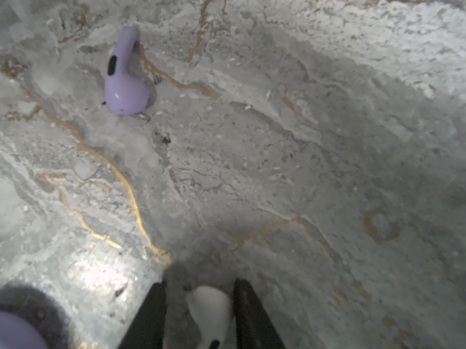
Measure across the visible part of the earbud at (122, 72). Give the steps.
Physical size ≈ 2.6 cm
Edge pixels: (117, 41), (130, 114)
Size in the image = √((130 - 117)² + (114 - 41)²) = 74 px
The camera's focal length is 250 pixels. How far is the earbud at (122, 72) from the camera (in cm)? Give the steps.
Depth = focal length × physical size / size in the image = 250 × 2.6 / 74 = 8.8 cm
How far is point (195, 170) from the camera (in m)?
0.10
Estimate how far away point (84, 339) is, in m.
0.10
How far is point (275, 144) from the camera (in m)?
0.10
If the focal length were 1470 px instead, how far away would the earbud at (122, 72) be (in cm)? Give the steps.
Depth = focal length × physical size / size in the image = 1470 × 2.6 / 74 = 51.6 cm
